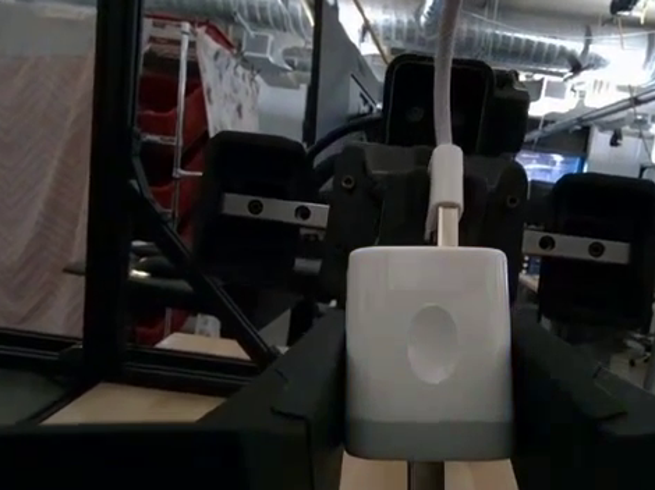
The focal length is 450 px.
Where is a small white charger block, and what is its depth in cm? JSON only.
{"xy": [429, 315], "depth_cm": 8.3}
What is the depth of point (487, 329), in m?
0.08
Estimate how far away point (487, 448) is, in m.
0.08
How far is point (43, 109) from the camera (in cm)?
187.9
